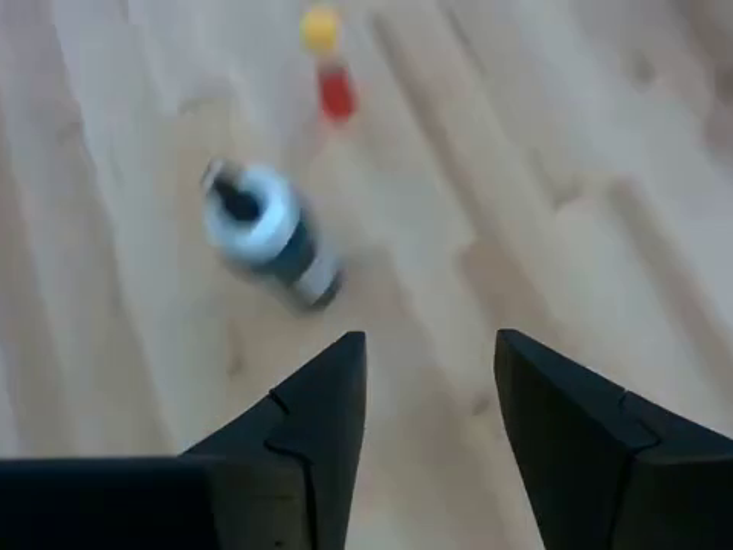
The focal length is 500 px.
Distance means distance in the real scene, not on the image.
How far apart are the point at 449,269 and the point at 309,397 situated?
7.23 inches

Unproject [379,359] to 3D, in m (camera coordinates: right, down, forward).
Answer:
(0.007, 0.041, 0.242)

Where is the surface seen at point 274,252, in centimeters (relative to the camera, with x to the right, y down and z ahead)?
(-3.1, -0.8, 17.3)

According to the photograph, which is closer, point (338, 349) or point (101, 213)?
point (338, 349)

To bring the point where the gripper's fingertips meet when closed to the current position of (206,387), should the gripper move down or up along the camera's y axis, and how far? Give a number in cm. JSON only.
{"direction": "down", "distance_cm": 3.7}

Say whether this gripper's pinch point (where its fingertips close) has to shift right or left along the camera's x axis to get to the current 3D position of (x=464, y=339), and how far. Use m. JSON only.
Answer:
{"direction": "right", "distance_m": 0.031}

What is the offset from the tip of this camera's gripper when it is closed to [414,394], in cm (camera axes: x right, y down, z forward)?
(0.6, 3.9, 12.7)

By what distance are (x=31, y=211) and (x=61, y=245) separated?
1.17 inches

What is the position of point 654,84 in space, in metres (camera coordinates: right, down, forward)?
(0.158, -0.104, 0.262)

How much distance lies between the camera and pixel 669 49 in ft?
0.872

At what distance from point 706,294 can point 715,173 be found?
0.065 m

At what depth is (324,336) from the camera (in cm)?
24.8

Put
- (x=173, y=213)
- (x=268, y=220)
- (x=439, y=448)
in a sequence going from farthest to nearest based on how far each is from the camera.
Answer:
(x=173, y=213)
(x=439, y=448)
(x=268, y=220)

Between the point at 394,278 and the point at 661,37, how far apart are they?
205mm

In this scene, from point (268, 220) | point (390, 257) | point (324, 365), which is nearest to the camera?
point (324, 365)

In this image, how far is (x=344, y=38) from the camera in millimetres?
293

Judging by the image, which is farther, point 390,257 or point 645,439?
point 390,257

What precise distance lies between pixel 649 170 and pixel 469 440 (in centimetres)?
16.6

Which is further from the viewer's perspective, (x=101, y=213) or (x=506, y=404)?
(x=101, y=213)

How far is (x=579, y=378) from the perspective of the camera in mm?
79

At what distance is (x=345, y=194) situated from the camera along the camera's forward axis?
0.267m

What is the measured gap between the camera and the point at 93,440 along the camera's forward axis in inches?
9.81

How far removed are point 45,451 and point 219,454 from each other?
0.245 meters

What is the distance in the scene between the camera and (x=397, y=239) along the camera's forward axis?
10.11 inches

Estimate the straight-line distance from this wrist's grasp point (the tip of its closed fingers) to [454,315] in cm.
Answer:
13.7

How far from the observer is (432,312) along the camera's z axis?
0.245 m

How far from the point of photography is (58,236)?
280 mm
